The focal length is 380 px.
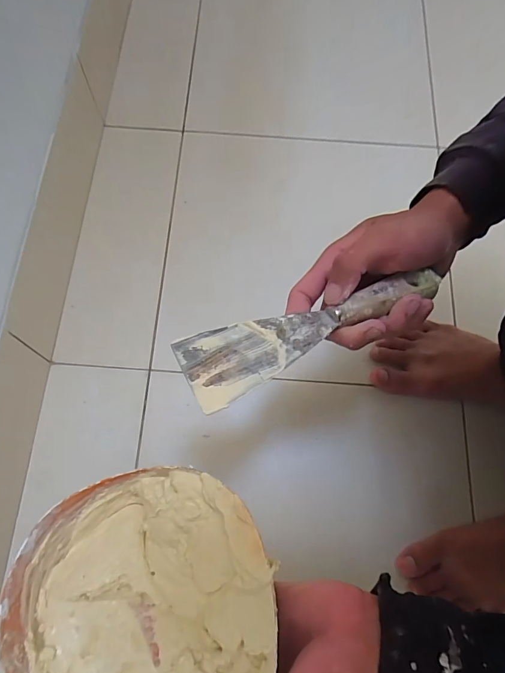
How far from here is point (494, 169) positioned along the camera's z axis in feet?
1.02

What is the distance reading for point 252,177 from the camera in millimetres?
636

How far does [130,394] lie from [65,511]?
22.3cm

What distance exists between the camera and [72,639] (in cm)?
22.4

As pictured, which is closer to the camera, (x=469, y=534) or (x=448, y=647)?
(x=448, y=647)

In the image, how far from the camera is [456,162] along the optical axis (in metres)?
0.33

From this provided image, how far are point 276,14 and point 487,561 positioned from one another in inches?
43.78

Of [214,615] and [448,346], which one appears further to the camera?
[448,346]

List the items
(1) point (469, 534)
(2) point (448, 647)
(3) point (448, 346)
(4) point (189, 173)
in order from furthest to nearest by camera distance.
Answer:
1. (4) point (189, 173)
2. (3) point (448, 346)
3. (1) point (469, 534)
4. (2) point (448, 647)

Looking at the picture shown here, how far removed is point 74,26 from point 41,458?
3.280 ft

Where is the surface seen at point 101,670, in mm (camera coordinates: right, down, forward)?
(-102, 226, 218)

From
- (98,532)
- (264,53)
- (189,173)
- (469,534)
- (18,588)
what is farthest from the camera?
(264,53)

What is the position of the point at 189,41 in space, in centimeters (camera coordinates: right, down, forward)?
(-14.9, -65.1, 98.4)

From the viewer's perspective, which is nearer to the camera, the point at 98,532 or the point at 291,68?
the point at 98,532

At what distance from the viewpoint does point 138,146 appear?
2.266 feet

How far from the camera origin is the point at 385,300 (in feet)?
0.96

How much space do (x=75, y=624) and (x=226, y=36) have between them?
45.64 inches

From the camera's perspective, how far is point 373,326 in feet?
0.92

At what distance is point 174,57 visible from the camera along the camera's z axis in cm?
100.5

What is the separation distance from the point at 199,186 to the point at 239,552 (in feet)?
1.77

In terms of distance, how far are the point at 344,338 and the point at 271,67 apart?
101.6cm

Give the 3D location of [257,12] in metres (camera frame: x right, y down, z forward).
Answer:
(0.007, -0.682, 0.954)

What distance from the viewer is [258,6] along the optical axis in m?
0.94
